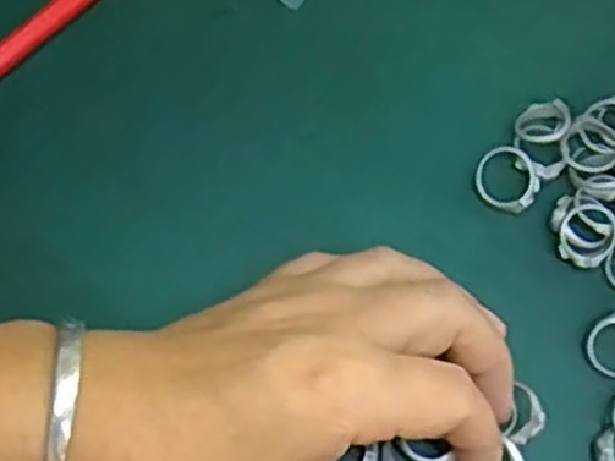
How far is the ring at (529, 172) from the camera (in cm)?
31.8
